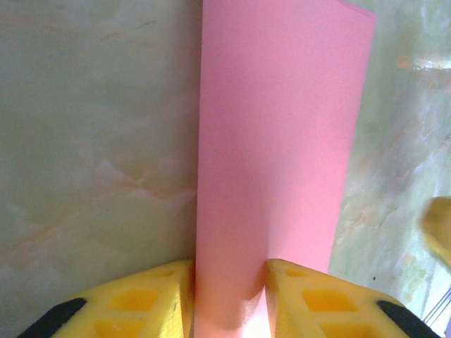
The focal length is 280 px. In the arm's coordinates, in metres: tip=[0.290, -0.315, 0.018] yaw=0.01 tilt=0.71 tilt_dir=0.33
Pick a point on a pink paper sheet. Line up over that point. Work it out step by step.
Pink paper sheet: at (284, 63)
Where the gripper would land: (228, 255)
Error right in the image ≈ 0.022 m
Error up in the image ≈ 0.063 m
Image right, in the arm's axes = (cos(yaw), sin(yaw)) = (cos(0.01), sin(0.01)) = (1.000, 0.010)
Image up, in the arm's axes = (-sin(yaw), cos(yaw)) = (-0.010, 1.000)
Move = error right × image right + error up × image up = 0.022 × (1.000, 0.010) + 0.063 × (-0.010, 1.000) = (0.021, 0.063) m
Target = tip + move = (0.290, -0.315) + (0.021, 0.063) = (0.311, -0.252) m
Length of the move = √(0.021² + 0.063²) = 0.066 m
Lined up before moving (within 0.02 m)? 0.066 ≥ 0.02, so no
